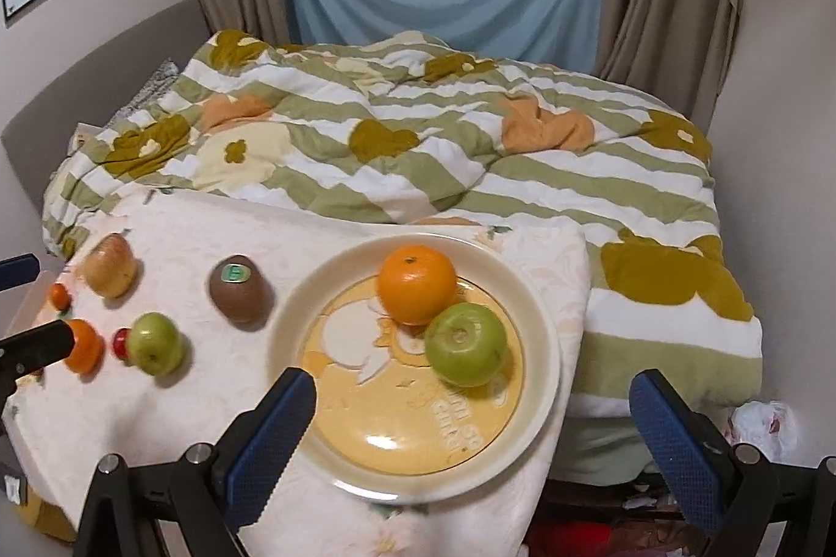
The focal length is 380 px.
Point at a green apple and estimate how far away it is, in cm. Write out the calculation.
Position in the image: (466, 344)
Endpoints: (444, 310), (492, 381)
Size in the image = sqrt((492 - 444)**2 + (381 - 310)**2) = 86 px
Actual size ~ 5.2 cm
Depth = focal length * actual size / size in the image = 380 * 5.2 / 86 = 23.0 cm
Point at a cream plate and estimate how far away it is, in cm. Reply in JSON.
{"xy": [402, 437], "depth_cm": 22.0}
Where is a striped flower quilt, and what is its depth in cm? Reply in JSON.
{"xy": [439, 144], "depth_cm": 65.6}
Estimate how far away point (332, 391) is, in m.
0.237
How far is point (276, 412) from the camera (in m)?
0.081
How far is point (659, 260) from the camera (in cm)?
45.0
